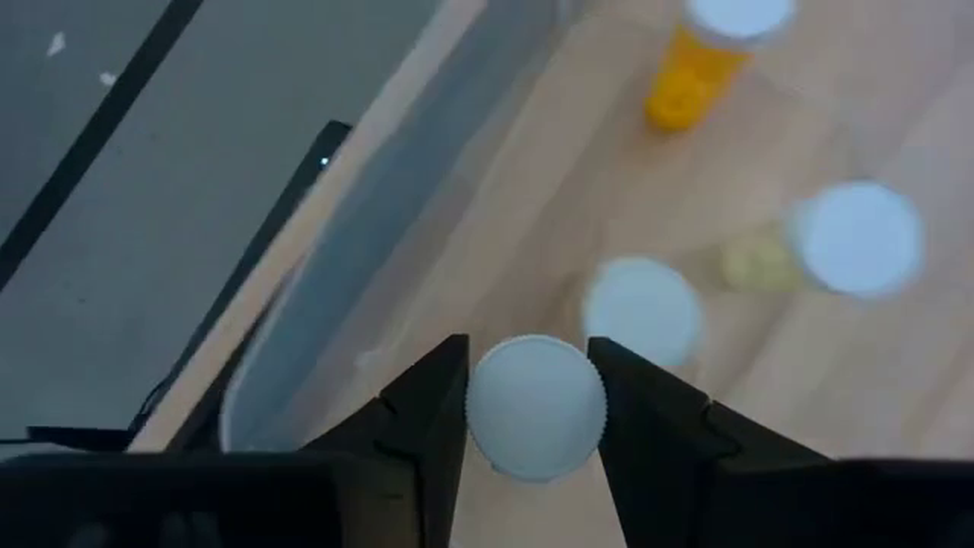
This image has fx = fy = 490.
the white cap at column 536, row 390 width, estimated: 25 millimeters
